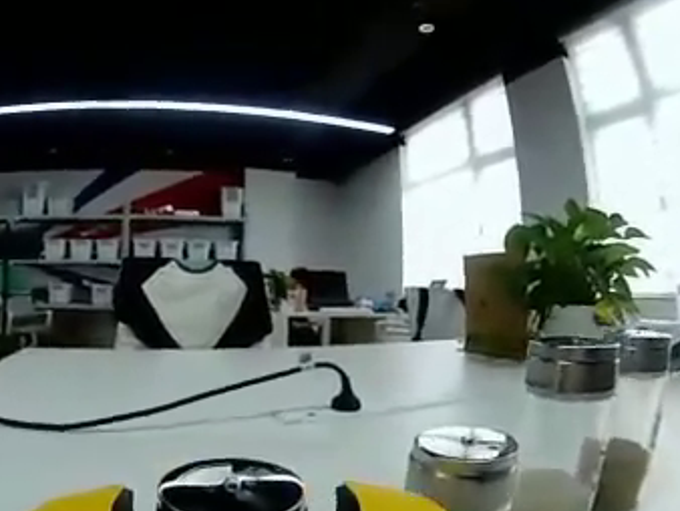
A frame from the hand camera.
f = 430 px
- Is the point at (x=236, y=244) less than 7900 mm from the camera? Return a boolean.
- True
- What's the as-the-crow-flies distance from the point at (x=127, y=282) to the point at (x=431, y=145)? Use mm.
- 3367 mm
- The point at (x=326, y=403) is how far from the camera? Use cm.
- 52.3 cm
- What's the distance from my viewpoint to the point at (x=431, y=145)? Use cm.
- 391.4 cm
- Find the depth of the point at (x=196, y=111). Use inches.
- 156.9 in
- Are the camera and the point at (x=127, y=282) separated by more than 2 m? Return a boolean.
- False
